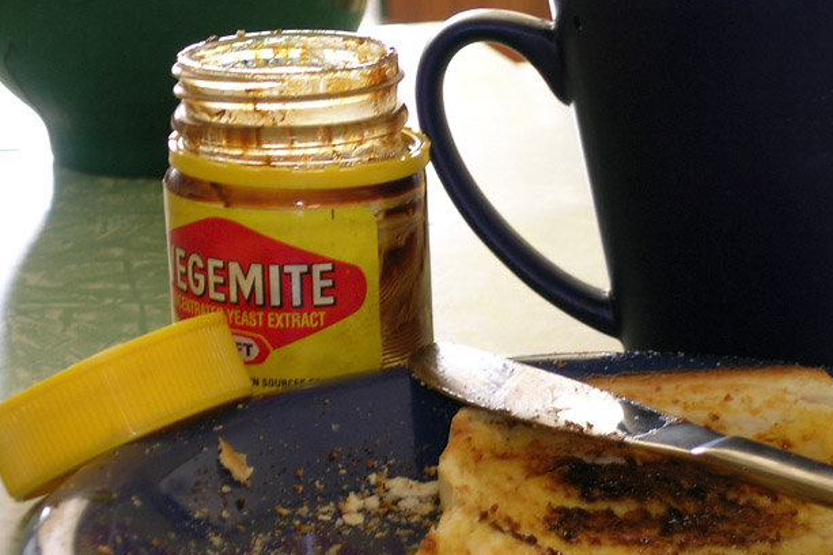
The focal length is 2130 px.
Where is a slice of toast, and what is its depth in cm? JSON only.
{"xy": [661, 540], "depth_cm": 40.8}
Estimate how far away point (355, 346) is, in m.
0.48
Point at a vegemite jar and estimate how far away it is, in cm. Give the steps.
Pixel: (298, 203)
Opposite edges: (265, 34), (333, 374)
Size in the image = sqrt((333 - 265)**2 + (374 - 34)**2) = 347 px
Actual size ~ 7.7 cm
Depth = focal length * actual size / size in the image = 2130 * 7.7 / 347 = 47.3 cm
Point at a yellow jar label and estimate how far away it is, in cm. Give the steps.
Pixel: (280, 286)
Opposite edges: (166, 218), (381, 338)
Size in the image = sqrt((381 - 166)**2 + (338 - 218)**2) = 246 px
Actual size ~ 5.4 cm
Depth = focal length * actual size / size in the image = 2130 * 5.4 / 246 = 46.8 cm
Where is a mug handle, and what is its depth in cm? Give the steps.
Pixel: (459, 176)
Opposite edges: (457, 15), (579, 320)
Size in the image = sqrt((579 - 457)**2 + (320 - 15)**2) = 328 px
Actual size ~ 8.1 cm
Depth = focal length * actual size / size in the image = 2130 * 8.1 / 328 = 52.6 cm
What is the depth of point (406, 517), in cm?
43.8
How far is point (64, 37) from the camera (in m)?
0.66
